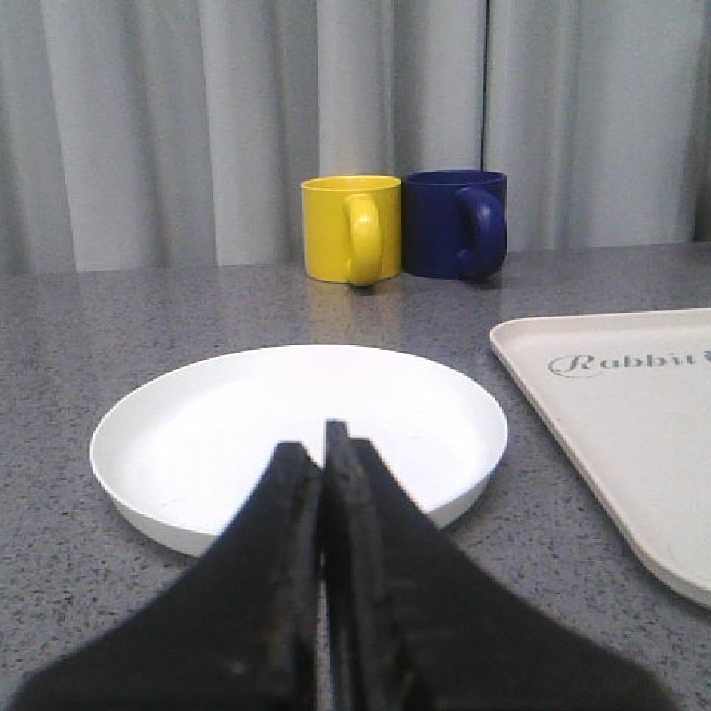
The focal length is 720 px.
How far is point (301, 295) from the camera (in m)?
0.597
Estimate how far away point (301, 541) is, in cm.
9.2
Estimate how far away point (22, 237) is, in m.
0.729
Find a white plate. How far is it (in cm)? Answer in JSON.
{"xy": [202, 430], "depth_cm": 36.8}
